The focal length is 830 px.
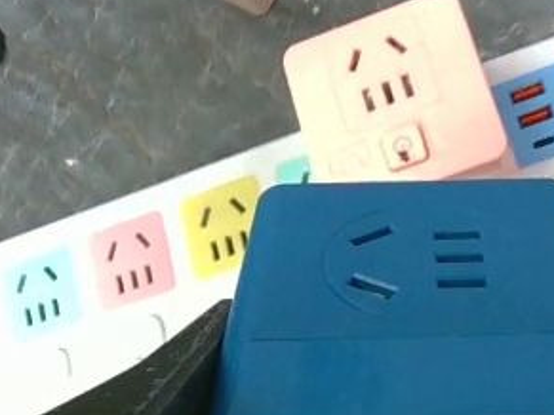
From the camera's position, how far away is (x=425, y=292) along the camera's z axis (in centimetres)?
12.4

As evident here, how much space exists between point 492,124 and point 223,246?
129 mm

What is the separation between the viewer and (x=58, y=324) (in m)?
0.35

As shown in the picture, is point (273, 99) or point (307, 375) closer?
point (307, 375)

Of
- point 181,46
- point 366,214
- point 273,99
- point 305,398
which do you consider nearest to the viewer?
point 305,398

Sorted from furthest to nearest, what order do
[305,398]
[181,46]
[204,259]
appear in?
[181,46]
[204,259]
[305,398]

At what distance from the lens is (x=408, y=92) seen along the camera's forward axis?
0.814 ft

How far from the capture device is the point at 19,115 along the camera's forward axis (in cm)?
41.8

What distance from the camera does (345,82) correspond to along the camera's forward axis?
257 millimetres

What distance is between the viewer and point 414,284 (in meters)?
0.13

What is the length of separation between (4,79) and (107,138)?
0.07 m

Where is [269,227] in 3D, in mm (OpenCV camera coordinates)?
(-1, 3, 144)

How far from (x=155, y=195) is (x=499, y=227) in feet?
0.73

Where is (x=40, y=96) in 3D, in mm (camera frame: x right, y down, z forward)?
(-108, -52, 416)

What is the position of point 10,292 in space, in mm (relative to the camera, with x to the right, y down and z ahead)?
(-105, 35, 358)

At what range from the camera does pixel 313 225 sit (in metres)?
0.14

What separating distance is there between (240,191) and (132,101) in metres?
0.09

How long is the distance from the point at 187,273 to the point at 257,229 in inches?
7.42

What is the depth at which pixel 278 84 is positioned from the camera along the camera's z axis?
369 millimetres

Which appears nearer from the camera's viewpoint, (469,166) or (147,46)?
(469,166)

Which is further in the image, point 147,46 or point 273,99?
point 147,46

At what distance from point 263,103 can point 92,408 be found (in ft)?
0.92

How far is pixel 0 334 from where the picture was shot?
35.5 centimetres
